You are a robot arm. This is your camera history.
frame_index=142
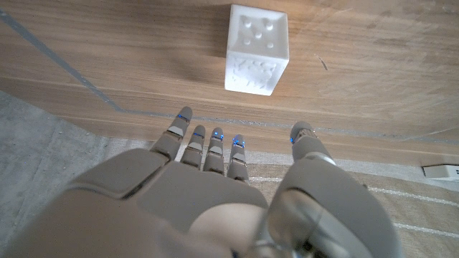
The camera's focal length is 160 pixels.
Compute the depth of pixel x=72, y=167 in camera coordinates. Roughly 470 mm
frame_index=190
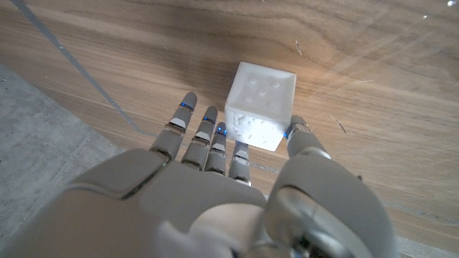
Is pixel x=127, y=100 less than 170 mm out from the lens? No
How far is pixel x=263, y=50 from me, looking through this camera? Roughly 138 mm
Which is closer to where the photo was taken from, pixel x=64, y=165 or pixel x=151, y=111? Pixel x=151, y=111
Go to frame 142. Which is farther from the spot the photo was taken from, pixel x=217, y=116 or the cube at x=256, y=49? Pixel x=217, y=116
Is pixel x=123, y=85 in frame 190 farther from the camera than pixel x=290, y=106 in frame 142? No
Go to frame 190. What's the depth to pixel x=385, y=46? Roughly 111 mm
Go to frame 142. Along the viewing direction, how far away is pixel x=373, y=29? Roughly 159 mm
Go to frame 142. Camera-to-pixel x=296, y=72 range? Roughly 220 mm
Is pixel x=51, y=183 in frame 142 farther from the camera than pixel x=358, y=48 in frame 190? Yes
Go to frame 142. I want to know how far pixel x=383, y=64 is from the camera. Roughly 196 mm
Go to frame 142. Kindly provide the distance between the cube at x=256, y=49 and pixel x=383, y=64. Roughly 182 mm
